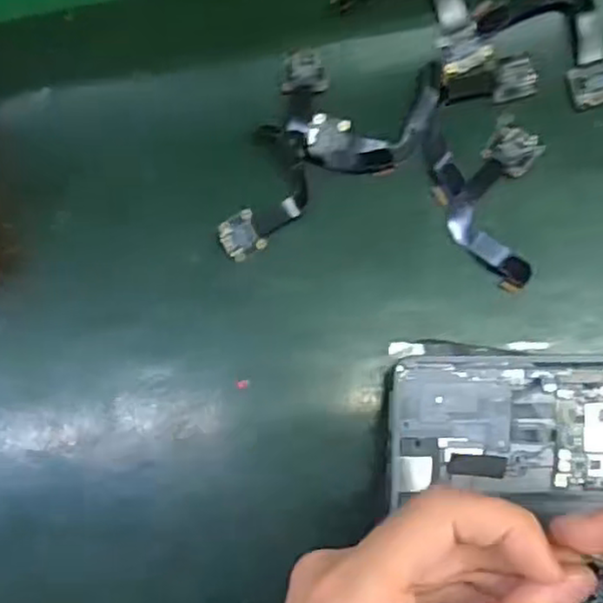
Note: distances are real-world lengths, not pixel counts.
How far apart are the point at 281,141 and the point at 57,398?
0.176 metres

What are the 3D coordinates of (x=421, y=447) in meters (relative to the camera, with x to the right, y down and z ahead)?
(0.053, 0.069, 0.307)

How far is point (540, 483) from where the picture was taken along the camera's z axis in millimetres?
303

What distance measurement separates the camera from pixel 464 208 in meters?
0.352

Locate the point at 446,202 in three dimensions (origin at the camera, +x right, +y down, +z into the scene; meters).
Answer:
(0.065, -0.042, 0.353)

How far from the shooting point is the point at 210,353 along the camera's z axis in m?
0.343

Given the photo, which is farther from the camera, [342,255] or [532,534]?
[342,255]

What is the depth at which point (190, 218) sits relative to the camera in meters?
0.352

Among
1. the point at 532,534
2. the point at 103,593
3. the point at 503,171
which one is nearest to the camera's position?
the point at 532,534

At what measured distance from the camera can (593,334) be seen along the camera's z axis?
0.341 metres

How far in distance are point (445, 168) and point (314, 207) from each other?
0.063 m

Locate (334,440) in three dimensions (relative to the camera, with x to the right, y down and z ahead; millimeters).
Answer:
(15, 73, 342)

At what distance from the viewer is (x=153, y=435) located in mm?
333

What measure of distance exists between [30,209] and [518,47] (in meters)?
0.251

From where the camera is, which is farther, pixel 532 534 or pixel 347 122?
pixel 347 122

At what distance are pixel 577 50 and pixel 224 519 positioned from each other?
0.275 metres

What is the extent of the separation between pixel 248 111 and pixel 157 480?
19.2 cm

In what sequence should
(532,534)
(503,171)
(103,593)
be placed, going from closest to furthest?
(532,534) → (103,593) → (503,171)

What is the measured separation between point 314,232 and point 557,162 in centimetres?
11.6

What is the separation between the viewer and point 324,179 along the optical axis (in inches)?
13.97

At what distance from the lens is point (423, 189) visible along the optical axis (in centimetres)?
35.4

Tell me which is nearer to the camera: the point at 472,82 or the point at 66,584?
the point at 66,584

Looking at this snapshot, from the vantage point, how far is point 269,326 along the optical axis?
350 mm
